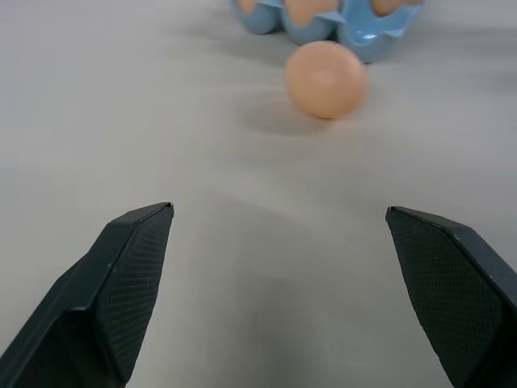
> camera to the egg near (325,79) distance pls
16.8 centimeters.
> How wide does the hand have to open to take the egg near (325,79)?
4.7 centimeters.
